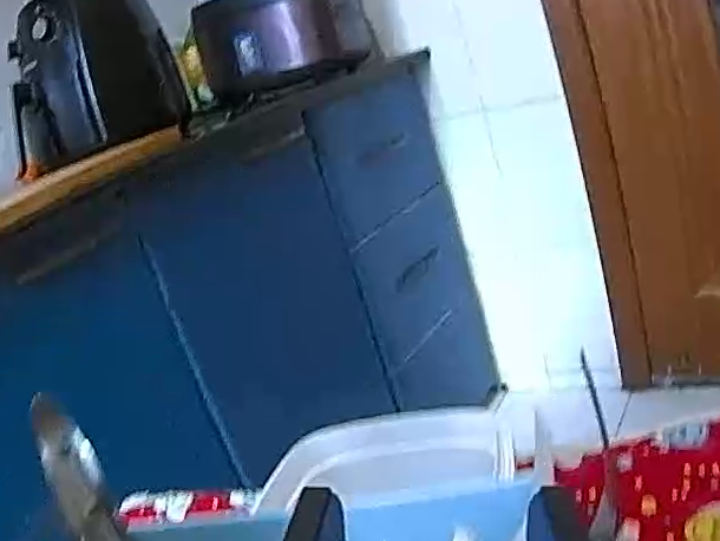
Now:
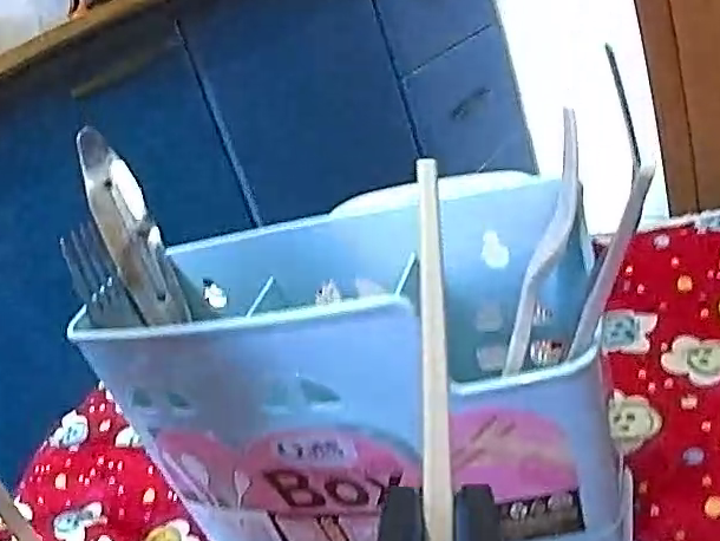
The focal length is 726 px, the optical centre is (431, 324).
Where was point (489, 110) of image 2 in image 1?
[437, 273]
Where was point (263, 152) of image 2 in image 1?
[214, 334]
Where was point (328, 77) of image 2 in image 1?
[277, 251]
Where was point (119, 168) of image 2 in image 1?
[77, 435]
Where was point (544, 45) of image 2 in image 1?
[490, 203]
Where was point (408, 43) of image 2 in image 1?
[356, 210]
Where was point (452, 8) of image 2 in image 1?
[398, 171]
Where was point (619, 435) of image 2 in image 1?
out of view
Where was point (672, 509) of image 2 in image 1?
out of view
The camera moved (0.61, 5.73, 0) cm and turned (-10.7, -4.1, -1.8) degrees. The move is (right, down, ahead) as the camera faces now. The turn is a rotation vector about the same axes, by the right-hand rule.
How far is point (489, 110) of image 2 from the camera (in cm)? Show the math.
Same point in image 1: (437, 273)
Lens distortion: too large to triangulate
Depth by eye ≈ 139.4 cm
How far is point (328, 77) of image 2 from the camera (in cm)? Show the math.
Same point in image 1: (277, 251)
Lens distortion: too large to triangulate
Depth by eye ≈ 100.6 cm
